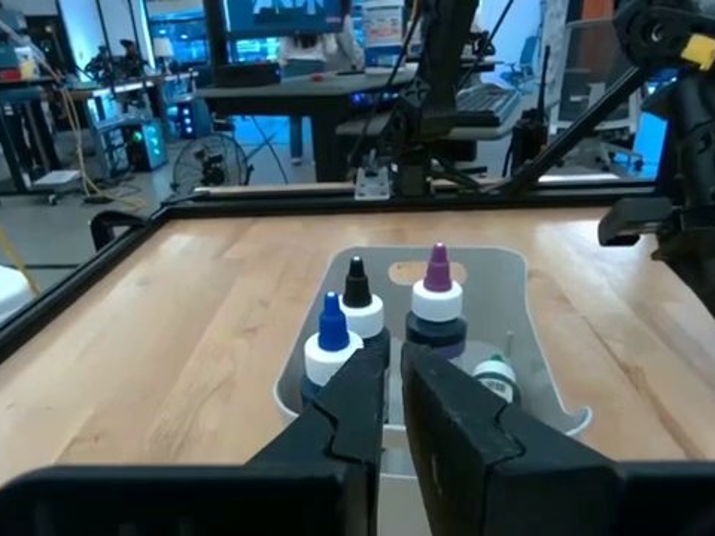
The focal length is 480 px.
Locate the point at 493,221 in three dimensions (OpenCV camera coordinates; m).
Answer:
(0.182, -0.062, 0.654)

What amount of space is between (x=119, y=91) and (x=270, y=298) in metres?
4.65

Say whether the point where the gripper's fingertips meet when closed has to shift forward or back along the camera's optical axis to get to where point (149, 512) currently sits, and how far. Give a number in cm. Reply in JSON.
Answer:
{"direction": "back", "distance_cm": 7.4}

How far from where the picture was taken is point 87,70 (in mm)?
4111

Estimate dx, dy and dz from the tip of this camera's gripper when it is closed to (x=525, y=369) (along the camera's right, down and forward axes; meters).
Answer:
(0.099, 0.044, 0.196)

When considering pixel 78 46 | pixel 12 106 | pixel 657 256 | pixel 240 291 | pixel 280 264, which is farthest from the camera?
pixel 78 46

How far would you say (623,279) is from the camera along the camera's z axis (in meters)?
0.49

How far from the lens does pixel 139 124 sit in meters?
4.48

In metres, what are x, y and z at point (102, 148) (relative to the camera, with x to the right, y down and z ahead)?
(-2.325, -1.089, 4.308)

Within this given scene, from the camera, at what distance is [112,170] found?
4426mm

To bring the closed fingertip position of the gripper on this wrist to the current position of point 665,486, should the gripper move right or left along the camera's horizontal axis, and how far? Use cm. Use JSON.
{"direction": "right", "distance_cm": 1.6}

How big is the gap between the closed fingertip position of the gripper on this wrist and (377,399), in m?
0.03

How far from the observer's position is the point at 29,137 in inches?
161.59

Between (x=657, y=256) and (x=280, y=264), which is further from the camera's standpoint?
(x=280, y=264)

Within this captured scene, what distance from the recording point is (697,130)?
35.7 cm

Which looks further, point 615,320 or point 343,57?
point 343,57

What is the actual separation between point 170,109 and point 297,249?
4.66 meters

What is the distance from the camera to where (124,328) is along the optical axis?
43.9 cm

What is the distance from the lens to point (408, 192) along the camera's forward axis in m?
0.72

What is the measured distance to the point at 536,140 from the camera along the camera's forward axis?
790mm

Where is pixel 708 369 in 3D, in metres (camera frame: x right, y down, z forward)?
(0.251, 0.073, 0.351)

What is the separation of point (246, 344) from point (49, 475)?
0.38m

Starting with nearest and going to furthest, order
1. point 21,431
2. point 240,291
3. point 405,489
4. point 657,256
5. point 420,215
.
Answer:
point 405,489 < point 21,431 < point 657,256 < point 240,291 < point 420,215

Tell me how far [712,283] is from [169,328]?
43.1 centimetres

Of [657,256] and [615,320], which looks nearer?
[657,256]

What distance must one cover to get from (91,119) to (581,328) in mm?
4729

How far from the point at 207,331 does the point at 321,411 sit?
38.2 centimetres
